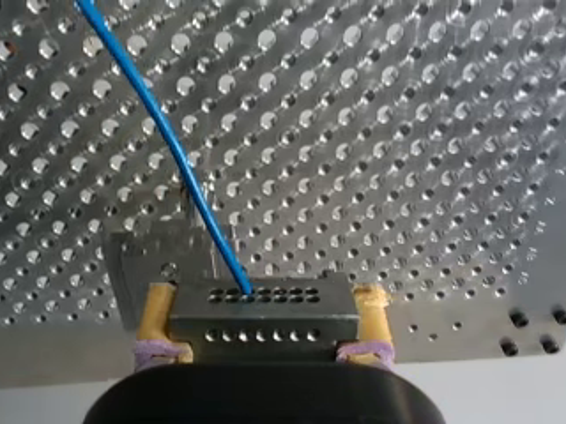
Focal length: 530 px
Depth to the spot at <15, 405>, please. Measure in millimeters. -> 386 millimeters
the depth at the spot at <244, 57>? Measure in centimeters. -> 25.5 centimeters
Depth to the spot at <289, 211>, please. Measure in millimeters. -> 306 millimeters
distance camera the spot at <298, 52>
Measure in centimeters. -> 25.4 centimeters
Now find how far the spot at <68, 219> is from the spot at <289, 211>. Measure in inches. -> 4.9 inches
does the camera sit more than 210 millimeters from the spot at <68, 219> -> Yes
